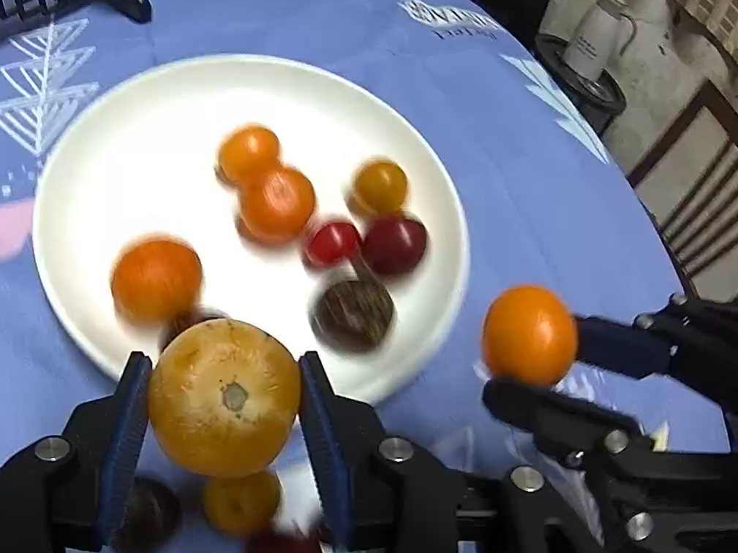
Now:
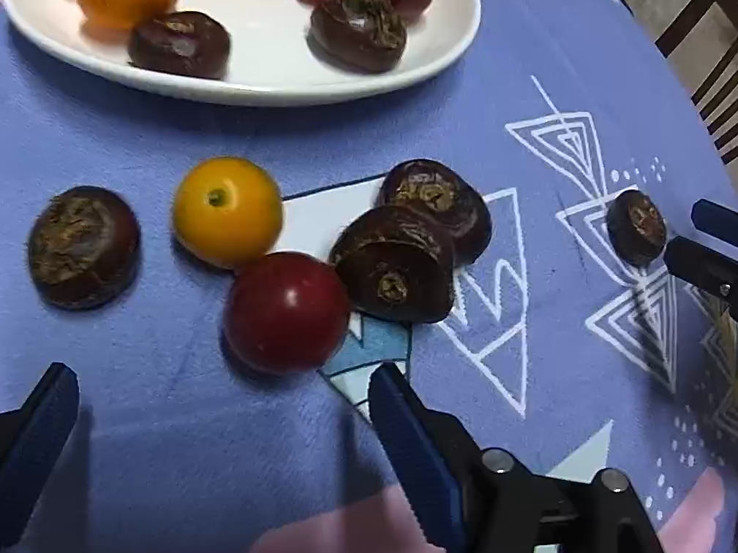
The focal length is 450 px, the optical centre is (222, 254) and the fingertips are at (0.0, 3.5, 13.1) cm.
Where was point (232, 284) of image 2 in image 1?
[244, 547]
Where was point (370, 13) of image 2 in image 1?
[364, 312]
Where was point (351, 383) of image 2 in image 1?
out of view
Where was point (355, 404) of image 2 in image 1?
out of view
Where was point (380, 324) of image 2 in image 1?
out of view
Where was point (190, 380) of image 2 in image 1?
out of view
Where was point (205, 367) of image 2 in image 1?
out of view
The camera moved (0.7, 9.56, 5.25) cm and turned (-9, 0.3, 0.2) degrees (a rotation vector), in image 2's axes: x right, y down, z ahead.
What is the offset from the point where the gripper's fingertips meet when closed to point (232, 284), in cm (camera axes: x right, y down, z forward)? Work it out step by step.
Match in image 1: (244, 547)
Lens distortion: too large to triangulate
Depth ~ 13.1 cm
Right of the camera = (x - centre x) * depth / focal length = (232 - 222) * 13.1 / 450 = 0.3 cm
Down from the camera = (y - centre y) * depth / focal length = (284 - 254) * 13.1 / 450 = 0.9 cm
Offset = (right, down, depth) - fingertips = (0.3, 0.9, 13.1) - (0.0, 3.5, 13.1) = (0.3, -2.6, 0.0) cm
If I closed now, would that point be between the fingertips? no
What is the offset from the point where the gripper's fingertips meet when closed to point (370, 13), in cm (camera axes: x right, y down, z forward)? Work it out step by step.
Match in image 1: (364, 312)
Lens distortion: too large to triangulate
Depth ~ 16.3 cm
Right of the camera ~ 6.3 cm
Down from the camera ~ -10.2 cm
Offset = (right, down, depth) - fingertips = (6.3, -10.2, 16.3) - (0.0, 3.5, 13.1) = (6.3, -13.7, 3.2) cm
If I closed now, would that point be between the fingertips? no
